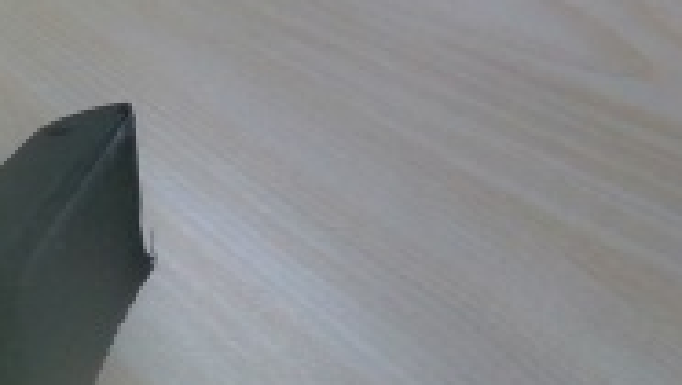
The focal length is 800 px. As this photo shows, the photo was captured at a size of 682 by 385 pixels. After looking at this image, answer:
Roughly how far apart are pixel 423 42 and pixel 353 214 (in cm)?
5.6

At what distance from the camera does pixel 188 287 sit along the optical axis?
178mm

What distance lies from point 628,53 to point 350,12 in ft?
0.247

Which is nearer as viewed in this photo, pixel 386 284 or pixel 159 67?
pixel 386 284

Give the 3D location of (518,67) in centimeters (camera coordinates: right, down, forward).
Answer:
(4.6, -3.2, 20.3)

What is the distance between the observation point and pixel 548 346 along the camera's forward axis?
16.2 centimetres

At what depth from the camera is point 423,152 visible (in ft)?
0.626

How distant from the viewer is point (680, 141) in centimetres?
18.4

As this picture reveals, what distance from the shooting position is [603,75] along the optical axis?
198mm

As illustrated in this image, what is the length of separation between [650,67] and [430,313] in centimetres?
8.7

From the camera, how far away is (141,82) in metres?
0.214

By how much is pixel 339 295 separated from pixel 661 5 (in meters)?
0.118

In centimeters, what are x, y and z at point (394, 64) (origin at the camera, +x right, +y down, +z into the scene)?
(1.4, -3.4, 20.8)

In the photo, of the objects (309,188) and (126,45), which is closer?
(309,188)

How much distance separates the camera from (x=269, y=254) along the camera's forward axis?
0.181m

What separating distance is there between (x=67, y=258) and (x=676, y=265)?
0.432 feet

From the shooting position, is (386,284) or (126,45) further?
(126,45)

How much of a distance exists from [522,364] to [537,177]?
4.5cm

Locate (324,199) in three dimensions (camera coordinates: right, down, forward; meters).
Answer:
(-0.004, 0.001, 0.187)

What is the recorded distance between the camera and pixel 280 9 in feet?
0.739

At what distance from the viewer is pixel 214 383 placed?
165 millimetres
